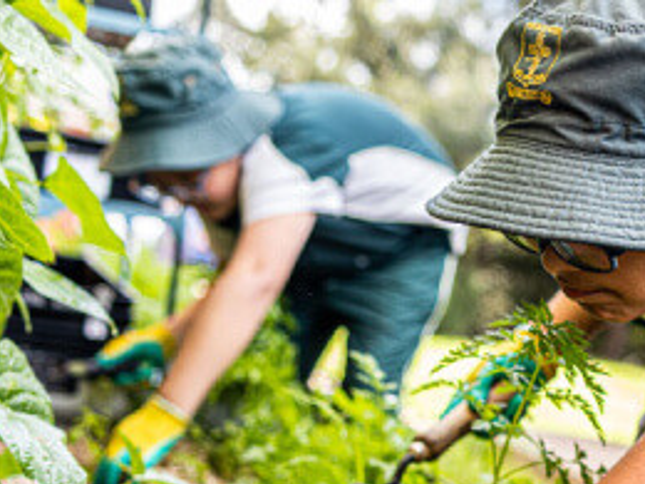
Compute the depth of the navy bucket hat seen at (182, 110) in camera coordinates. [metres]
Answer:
2.11 metres
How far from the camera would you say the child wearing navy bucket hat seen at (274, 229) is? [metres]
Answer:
2.12 metres
